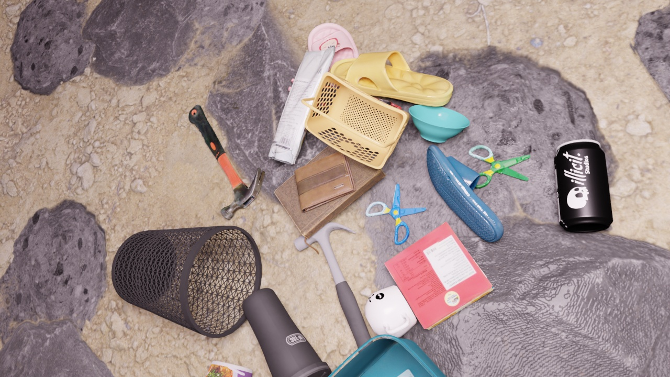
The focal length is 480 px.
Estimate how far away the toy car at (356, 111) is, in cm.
103.7
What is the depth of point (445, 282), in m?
0.863
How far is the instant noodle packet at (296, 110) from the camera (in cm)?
107.6
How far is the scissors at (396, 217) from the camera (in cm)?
96.7
